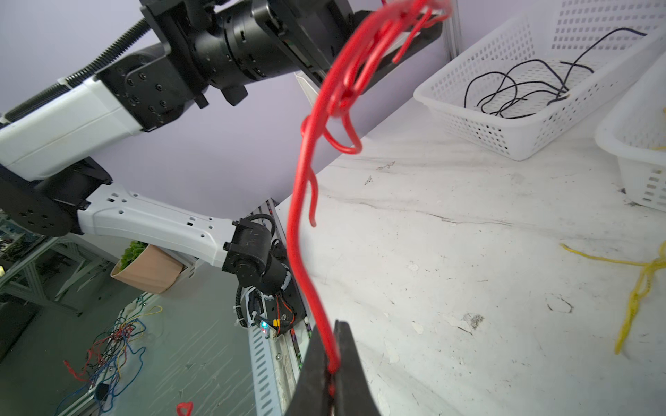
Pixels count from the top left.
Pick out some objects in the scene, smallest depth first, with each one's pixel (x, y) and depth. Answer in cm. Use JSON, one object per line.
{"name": "white plastic basket", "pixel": [553, 32], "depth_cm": 49.5}
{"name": "terracotta planter", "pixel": [154, 271], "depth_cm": 63.8}

